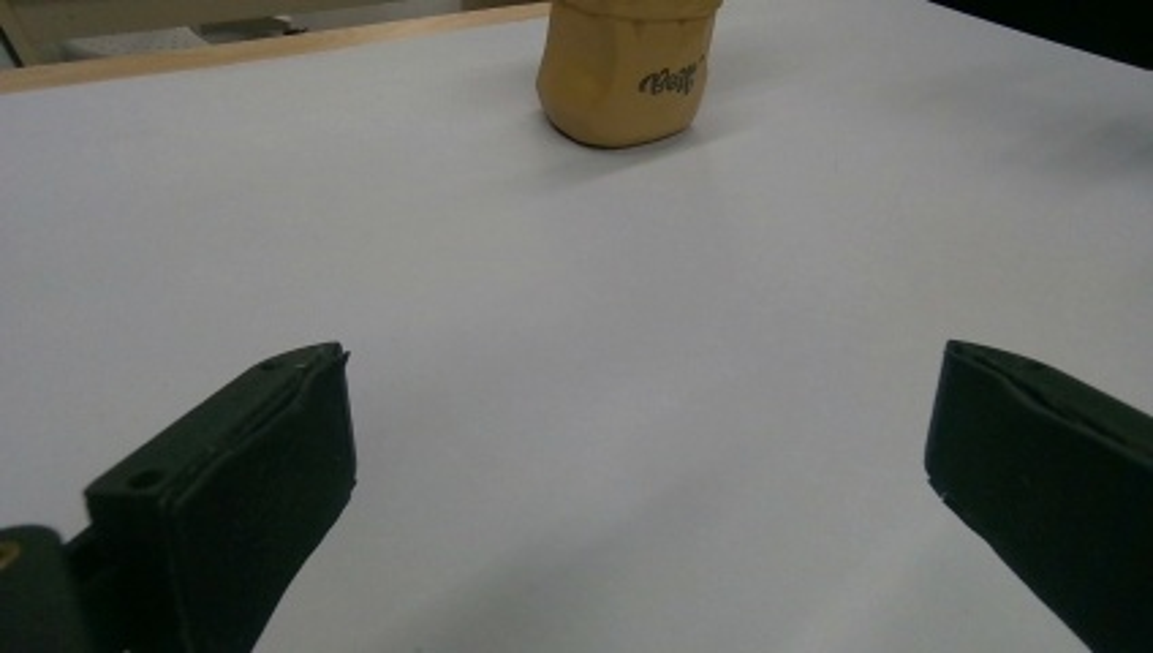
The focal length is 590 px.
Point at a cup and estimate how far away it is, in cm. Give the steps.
Pixel: (621, 74)
Edges: (539, 73), (705, 73)
Span in the image = 705 - 539 = 166 px
True span ≈ 8.0 cm
Distance = focal length · true span / span in the image = 590 · 8.0 / 166 = 28.4 cm
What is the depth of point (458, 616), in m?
0.127
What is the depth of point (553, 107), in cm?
28.6
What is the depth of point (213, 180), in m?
0.242
